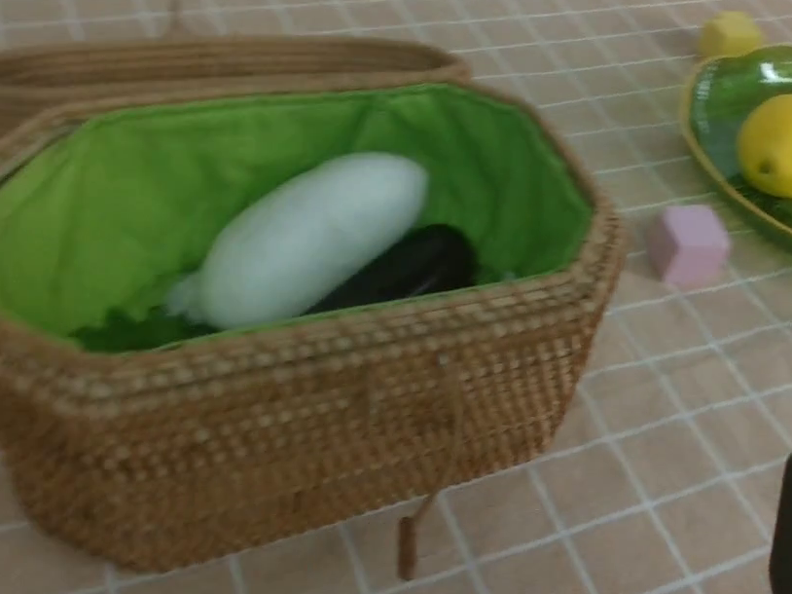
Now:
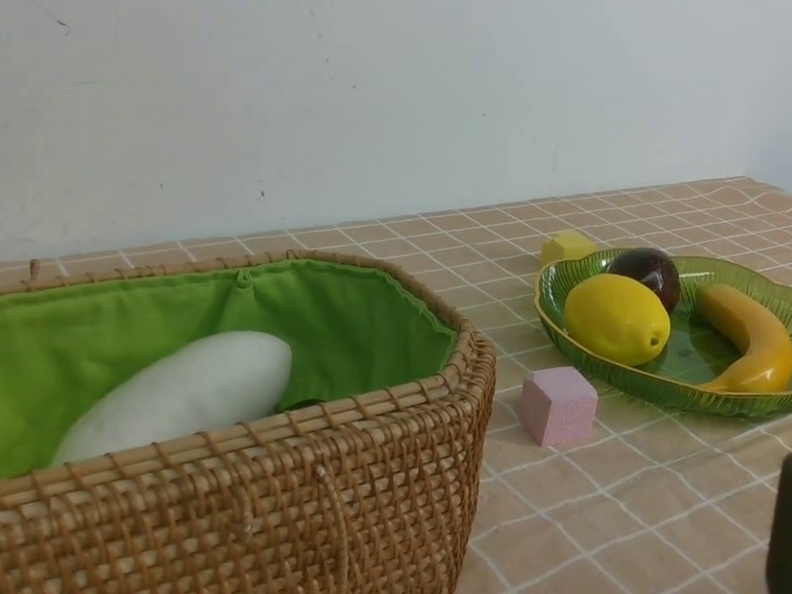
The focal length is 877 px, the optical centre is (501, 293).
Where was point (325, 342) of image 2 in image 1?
[461, 167]
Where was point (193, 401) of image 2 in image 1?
[329, 226]
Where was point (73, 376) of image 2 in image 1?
[217, 178]
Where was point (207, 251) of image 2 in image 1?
out of view
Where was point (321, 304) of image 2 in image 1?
[462, 130]
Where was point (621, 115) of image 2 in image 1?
out of view
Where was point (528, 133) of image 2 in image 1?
out of view
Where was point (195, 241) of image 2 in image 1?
out of view
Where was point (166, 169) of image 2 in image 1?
out of view
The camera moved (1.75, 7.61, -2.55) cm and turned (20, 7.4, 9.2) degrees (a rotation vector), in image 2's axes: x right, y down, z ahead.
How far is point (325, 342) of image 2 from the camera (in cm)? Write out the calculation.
Match in image 1: (461, 167)
Lens distortion: small
Without the rotation = (461, 167) rotated by (-20, -7.4, -9.2) degrees = (349, 494)
Shift in y = 494 - 342 = 152 px
Pixels from centre = 494 - 293 = 201 px
Depth = (focal length · move down - pixels from centre · move ahead) / shift = (877 · 7.61 - 201 · (-2.55)) / 152 = (6673.97 - (-512.55)) / 152 = 7186.52 / 152 = 47.3 cm
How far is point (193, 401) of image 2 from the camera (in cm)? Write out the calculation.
Match in image 1: (329, 226)
Lens distortion: small
Without the rotation = (329, 226) rotated by (-20, -7.4, -9.2) degrees = (214, 582)
Shift in y = 582 - 401 = 181 px
Pixels from centre = 582 - 293 = 289 px
Depth = (focal length · move down - pixels from centre · move ahead) / shift = (877 · 7.61 - 289 · (-2.55)) / 181 = (6673.97 - (-736.95)) / 181 = 7410.92 / 181 = 40.9 cm
